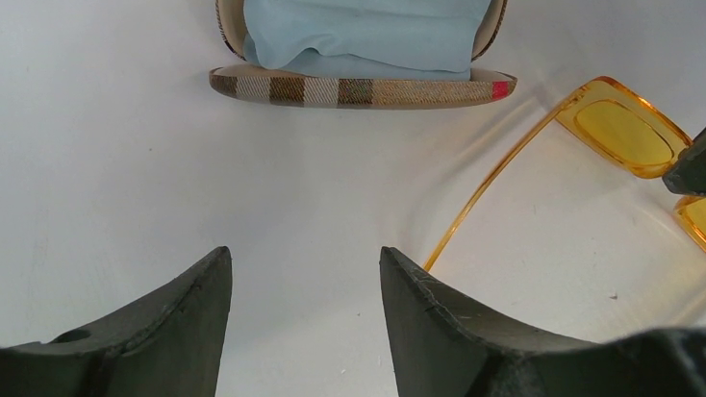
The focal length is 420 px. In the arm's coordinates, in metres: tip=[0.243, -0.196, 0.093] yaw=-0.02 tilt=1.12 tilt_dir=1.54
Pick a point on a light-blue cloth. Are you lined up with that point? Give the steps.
Light-blue cloth: at (362, 19)
Going straight down, the gripper lands at: (305, 276)
Offset right in the image ≈ 0.033 m
Offset up in the image ≈ 0.142 m
Image right, in the arm's axes = (cos(yaw), sin(yaw)) = (cos(-0.02), sin(-0.02)) = (1.000, -0.020)
Image up, in the arm's axes = (-sin(yaw), cos(yaw)) = (0.020, 1.000)
Move = offset right × image right + offset up × image up = 0.033 × (1.000, -0.020) + 0.142 × (0.020, 1.000) = (0.036, 0.141) m
Goal = tip + move = (0.243, -0.196) + (0.036, 0.141) = (0.279, -0.055) m
Length of the move = √(0.036² + 0.141²) = 0.146 m
Lined up (within 0.02 m)? 0.146 ≥ 0.02, so no
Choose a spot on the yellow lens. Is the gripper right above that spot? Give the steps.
Yellow lens: at (622, 130)
Going straight down, the gripper lands at: (305, 276)
Offset right in the image ≈ 0.173 m
Offset up in the image ≈ 0.074 m
Image right, in the arm's axes = (cos(yaw), sin(yaw)) = (cos(-0.02), sin(-0.02)) = (1.000, -0.020)
Image up, in the arm's axes = (-sin(yaw), cos(yaw)) = (0.020, 1.000)
Move = offset right × image right + offset up × image up = 0.173 × (1.000, -0.020) + 0.074 × (0.020, 1.000) = (0.174, 0.071) m
Goal = tip + move = (0.243, -0.196) + (0.174, 0.071) = (0.417, -0.125) m
Length of the move = √(0.174² + 0.071²) = 0.188 m
Lined up (within 0.02 m)? 0.188 ≥ 0.02, so no
